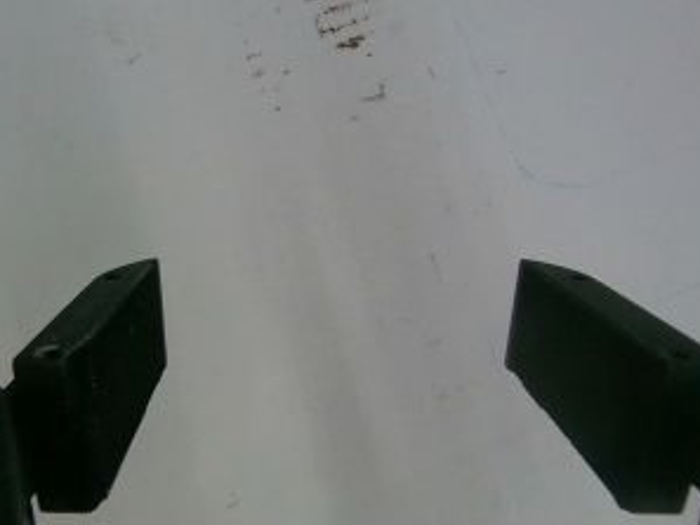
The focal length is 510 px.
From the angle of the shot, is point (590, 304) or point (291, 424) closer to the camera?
point (590, 304)

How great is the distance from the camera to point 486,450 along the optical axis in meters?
0.267

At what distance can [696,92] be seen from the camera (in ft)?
1.025

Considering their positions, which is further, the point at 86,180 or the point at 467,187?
the point at 467,187

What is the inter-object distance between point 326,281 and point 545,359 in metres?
0.173

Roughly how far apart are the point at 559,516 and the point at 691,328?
4.82 inches

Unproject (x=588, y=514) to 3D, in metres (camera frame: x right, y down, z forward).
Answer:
(0.118, 0.127, 0.272)

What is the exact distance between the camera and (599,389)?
0.085 meters

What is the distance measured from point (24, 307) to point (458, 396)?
0.223m

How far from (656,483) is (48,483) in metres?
0.086

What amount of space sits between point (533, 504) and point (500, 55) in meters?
0.239

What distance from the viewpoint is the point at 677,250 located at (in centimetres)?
29.8

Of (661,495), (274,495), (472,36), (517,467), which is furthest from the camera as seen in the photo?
(472,36)

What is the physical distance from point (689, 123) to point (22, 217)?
0.365 m

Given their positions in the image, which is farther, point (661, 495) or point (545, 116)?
point (545, 116)

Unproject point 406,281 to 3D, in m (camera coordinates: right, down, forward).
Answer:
(0.028, 0.010, 0.271)

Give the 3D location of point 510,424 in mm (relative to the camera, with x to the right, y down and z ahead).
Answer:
(80, 83, 271)

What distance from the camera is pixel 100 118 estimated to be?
10.05 inches

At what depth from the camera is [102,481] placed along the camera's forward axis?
0.236 ft

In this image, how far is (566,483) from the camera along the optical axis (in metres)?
0.272

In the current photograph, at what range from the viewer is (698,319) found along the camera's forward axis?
0.295 m

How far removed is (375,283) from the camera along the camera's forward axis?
0.881 ft

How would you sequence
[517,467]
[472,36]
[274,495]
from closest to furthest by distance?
1. [274,495]
2. [517,467]
3. [472,36]
